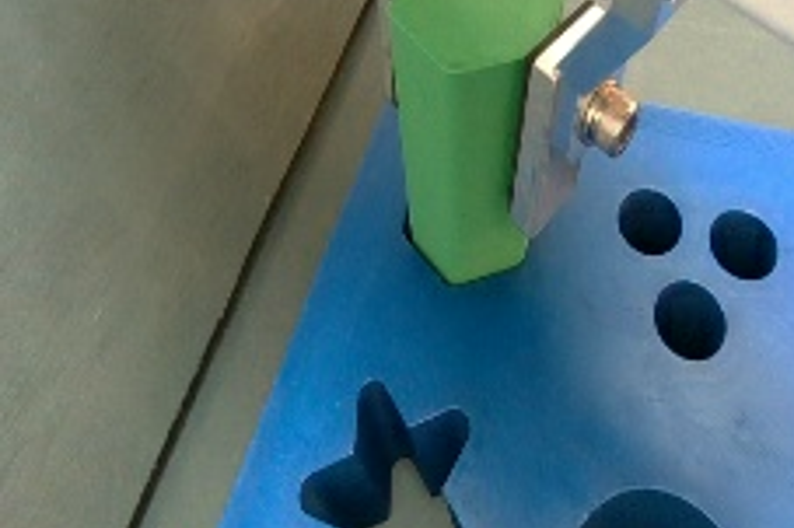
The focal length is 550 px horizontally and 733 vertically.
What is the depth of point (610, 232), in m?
0.162
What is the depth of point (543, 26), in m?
0.115
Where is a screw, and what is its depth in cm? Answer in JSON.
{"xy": [606, 117], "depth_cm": 11.0}
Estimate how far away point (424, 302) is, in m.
0.160
